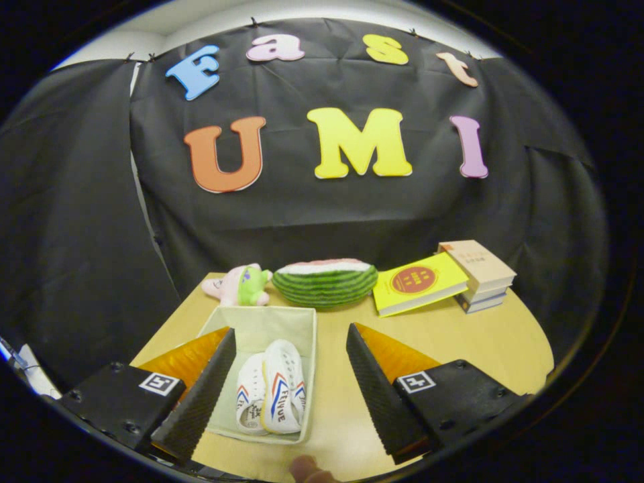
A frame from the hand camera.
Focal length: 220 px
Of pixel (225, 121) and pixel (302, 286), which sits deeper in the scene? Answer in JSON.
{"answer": "pixel (225, 121)"}
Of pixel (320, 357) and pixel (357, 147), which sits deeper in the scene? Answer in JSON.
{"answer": "pixel (357, 147)"}
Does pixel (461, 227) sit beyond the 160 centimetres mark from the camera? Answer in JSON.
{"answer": false}
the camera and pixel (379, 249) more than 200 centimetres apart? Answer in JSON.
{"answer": false}
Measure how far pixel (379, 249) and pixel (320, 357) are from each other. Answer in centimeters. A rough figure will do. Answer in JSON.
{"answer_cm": 52}
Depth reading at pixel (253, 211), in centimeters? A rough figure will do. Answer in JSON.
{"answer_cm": 73}
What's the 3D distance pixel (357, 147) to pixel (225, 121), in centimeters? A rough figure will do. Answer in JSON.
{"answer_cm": 49}
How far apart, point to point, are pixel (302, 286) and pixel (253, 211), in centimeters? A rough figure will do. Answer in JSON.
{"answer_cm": 38}
